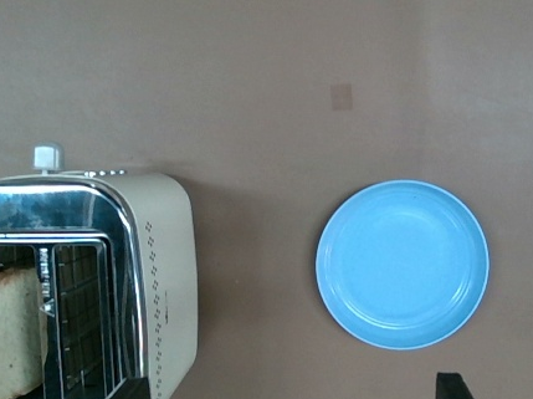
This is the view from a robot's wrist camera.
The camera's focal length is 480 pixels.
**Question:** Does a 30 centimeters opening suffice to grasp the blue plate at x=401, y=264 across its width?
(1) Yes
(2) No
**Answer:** 1

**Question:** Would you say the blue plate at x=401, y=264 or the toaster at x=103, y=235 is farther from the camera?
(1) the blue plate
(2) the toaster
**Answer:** 1

